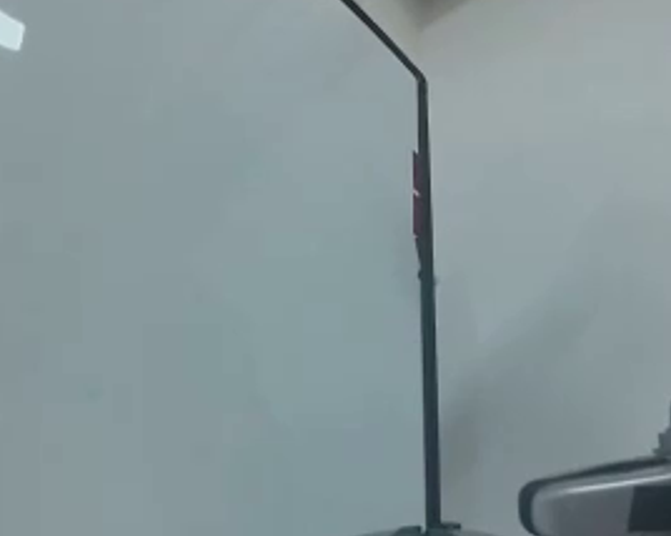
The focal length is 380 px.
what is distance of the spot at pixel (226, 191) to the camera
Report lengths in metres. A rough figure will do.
About 0.26 m.
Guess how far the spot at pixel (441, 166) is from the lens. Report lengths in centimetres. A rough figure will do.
About 93 cm.
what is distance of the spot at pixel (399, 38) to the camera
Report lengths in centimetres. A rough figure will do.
About 116 cm.
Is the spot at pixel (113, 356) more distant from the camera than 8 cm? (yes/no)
Yes.
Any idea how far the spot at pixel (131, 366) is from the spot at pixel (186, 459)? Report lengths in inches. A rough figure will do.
About 2 in.
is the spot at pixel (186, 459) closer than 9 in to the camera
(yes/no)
Yes.
